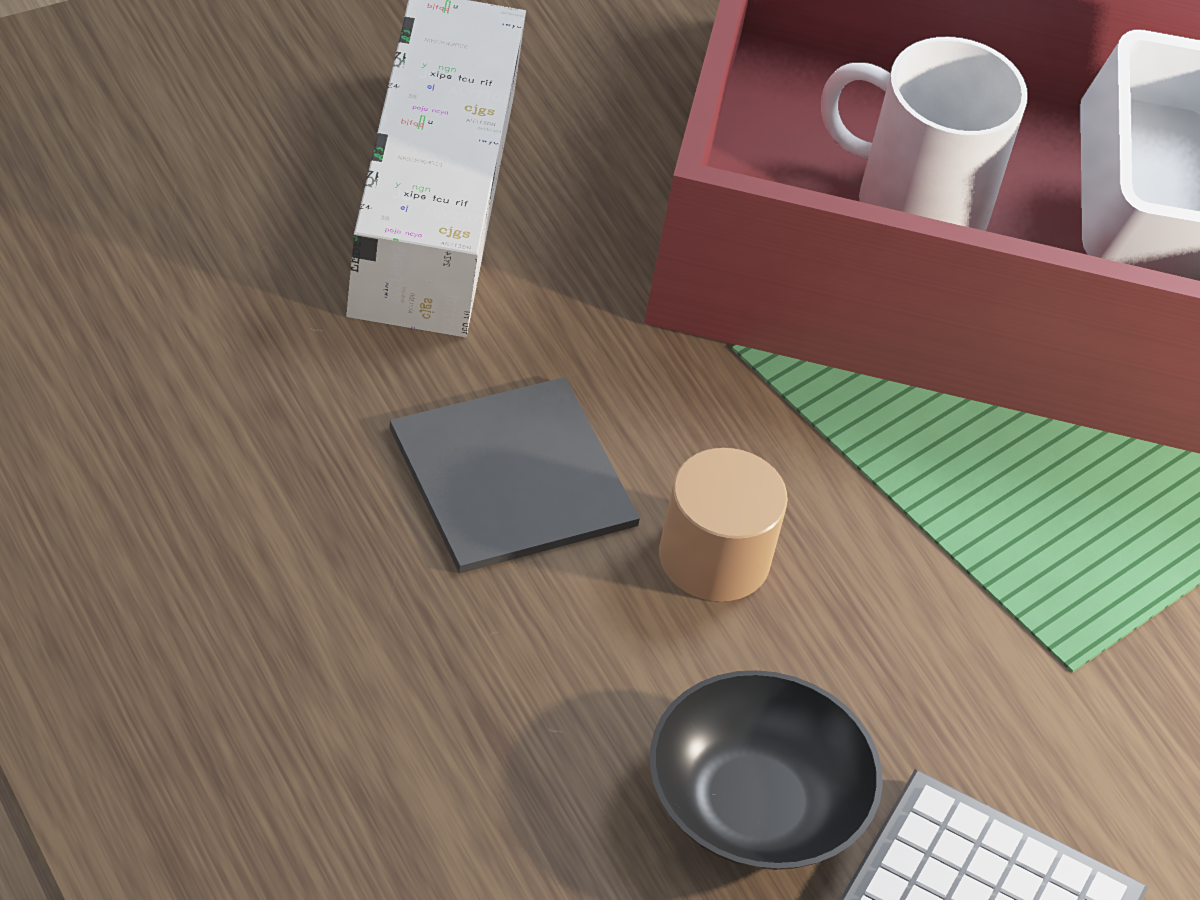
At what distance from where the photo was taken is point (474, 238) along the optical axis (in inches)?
69.51

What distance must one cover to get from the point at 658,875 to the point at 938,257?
375 mm

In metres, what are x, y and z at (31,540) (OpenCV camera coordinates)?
(-0.295, 0.047, 1.688)

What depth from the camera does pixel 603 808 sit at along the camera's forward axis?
1.627m

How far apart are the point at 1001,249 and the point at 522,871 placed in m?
0.425

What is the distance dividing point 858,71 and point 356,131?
0.966ft

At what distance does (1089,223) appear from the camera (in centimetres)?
183.4

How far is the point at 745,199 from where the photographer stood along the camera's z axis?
1.743 meters

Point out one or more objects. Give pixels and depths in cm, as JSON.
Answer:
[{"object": "box", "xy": [435, 166], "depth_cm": 179.6}, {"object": "cylinder", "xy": [722, 524], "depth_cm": 167.8}]

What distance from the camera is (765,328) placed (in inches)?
71.48

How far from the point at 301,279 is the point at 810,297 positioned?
0.285 m

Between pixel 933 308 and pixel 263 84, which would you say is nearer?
pixel 933 308

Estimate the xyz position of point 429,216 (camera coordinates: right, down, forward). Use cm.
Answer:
(-9.3, -12.7, 177.2)

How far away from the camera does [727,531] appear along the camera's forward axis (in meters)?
1.676

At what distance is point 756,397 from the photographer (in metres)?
1.811

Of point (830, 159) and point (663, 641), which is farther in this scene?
point (830, 159)

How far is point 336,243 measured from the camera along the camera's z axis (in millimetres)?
1845

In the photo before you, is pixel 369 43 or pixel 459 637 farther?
pixel 369 43
